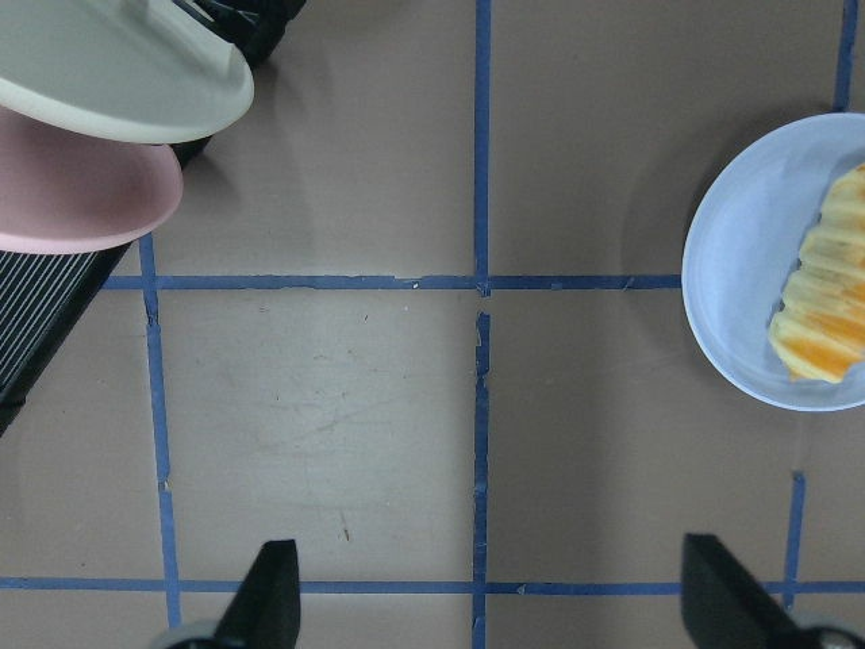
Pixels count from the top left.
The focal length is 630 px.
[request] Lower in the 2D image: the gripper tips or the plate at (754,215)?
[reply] In the 2D image, the gripper tips appear lower than the plate at (754,215).
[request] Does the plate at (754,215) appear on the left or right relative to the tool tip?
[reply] I'm going with right.
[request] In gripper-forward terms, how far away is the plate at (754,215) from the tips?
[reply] About 0.294 metres, forward only.
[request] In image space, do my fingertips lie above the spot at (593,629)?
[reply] Yes.
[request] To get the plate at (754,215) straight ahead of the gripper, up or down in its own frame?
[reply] The gripper should go up.
